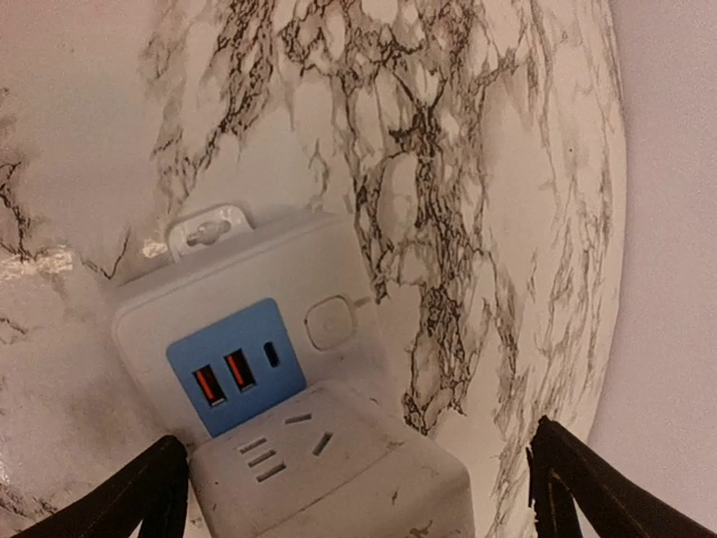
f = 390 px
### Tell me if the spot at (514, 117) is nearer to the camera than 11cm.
No

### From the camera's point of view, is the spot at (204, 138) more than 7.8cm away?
Yes

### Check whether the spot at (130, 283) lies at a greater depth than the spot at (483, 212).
No

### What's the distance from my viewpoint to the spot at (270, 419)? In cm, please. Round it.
10

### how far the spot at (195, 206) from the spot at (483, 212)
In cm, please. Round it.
15

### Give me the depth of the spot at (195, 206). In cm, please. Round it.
12

